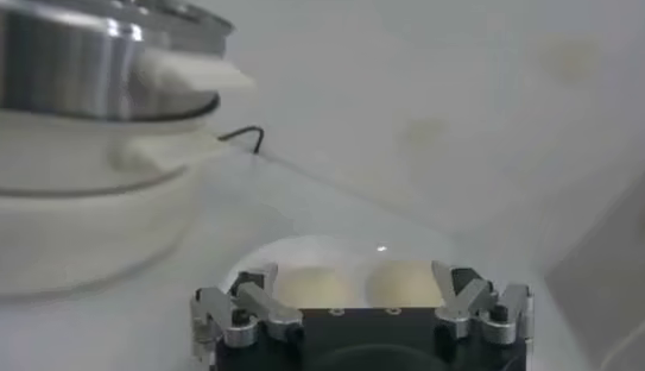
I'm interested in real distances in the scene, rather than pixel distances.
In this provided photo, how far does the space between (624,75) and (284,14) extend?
19.55 inches

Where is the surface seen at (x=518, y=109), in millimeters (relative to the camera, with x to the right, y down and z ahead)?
(281, -108, 545)

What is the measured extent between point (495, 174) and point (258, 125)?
0.398 metres

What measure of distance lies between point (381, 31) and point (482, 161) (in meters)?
0.248

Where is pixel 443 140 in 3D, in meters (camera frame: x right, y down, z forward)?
(0.186, -0.068, 0.593)

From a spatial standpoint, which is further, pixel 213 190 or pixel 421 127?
pixel 421 127

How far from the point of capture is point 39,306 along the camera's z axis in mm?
267

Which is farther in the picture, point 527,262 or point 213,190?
point 527,262

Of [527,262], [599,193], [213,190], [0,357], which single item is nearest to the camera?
[0,357]

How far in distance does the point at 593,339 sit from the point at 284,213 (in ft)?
1.705

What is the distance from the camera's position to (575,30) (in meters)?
0.499

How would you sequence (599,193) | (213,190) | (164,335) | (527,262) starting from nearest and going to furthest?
1. (164,335)
2. (213,190)
3. (599,193)
4. (527,262)

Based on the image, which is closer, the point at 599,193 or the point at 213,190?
the point at 213,190

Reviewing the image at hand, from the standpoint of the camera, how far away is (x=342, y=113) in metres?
0.637

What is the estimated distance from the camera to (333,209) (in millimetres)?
577

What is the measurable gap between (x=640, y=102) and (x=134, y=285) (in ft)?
2.046

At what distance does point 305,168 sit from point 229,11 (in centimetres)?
29.7

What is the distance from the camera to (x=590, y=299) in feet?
1.890

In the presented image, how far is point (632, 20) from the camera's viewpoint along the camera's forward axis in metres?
0.475

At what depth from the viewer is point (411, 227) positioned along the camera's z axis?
64.2cm

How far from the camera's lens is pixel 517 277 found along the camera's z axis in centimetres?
60.7

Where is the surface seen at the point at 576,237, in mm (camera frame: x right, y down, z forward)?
(377, 77, 562)

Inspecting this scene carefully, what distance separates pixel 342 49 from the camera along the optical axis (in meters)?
0.611
